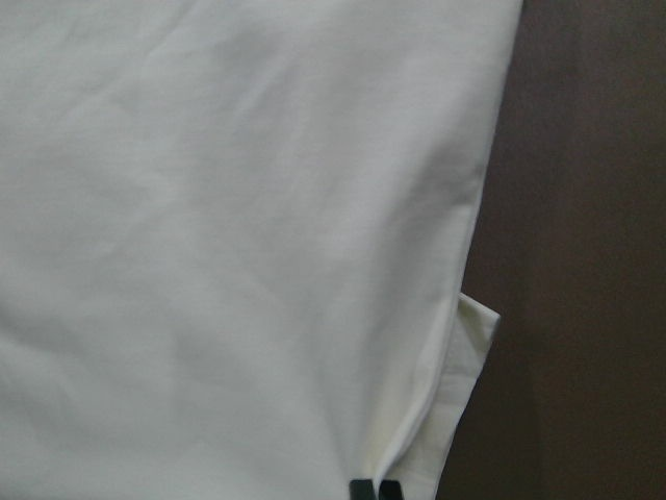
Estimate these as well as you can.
Query: Report the depth value at the surface at (535, 167). Report lengths in mm. Number only.
Result: 175
Query: does the surface at (185, 229) exceed 90 millimeters in distance from the camera
Result: Yes.
Query: Please estimate how far the surface at (535, 167) lies from the surface at (349, 61). Report lengths in mm. Number only.
Result: 82
Query: distance camera the surface at (349, 61)
Report lengths in mm. Number only.
Result: 192
Query: Judging from the image, how far is the surface at (497, 300) from the surface at (185, 229) (mm)? Number only.
Result: 129
